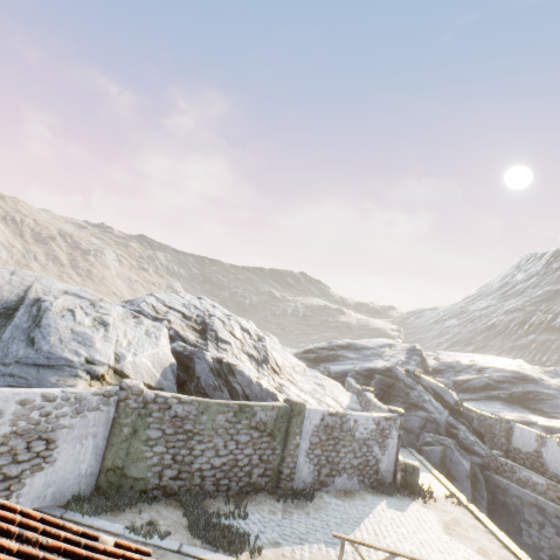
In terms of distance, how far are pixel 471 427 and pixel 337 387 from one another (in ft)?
29.9

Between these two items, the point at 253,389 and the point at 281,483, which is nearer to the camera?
the point at 281,483

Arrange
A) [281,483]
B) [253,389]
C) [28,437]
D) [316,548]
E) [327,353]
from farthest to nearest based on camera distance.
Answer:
1. [327,353]
2. [253,389]
3. [281,483]
4. [316,548]
5. [28,437]

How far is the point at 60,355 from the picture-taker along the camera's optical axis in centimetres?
1162

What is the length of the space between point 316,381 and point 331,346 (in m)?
12.1

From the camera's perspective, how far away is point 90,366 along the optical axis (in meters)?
11.8

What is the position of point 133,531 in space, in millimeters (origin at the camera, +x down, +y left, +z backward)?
(6276, 3715, -9739)

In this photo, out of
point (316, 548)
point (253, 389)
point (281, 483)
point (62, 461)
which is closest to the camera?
point (62, 461)

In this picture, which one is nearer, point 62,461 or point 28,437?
point 28,437

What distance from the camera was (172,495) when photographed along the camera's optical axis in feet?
39.8

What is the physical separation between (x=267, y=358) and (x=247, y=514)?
11.1 meters

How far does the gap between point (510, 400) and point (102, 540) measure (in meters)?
36.9

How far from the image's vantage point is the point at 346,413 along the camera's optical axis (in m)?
16.3

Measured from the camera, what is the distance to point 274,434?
46.7ft

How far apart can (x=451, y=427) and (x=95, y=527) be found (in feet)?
75.1

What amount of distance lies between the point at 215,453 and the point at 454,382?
92.8 ft

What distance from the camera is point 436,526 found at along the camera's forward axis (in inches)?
586

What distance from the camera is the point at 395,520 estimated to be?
1451 centimetres

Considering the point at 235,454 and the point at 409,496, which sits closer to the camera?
the point at 235,454

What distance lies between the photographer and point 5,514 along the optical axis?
136 inches

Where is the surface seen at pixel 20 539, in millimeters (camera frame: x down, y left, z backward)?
(2276, 2296, -3344)

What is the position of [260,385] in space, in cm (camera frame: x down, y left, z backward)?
(454, 95, -1672)

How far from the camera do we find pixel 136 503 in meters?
11.3
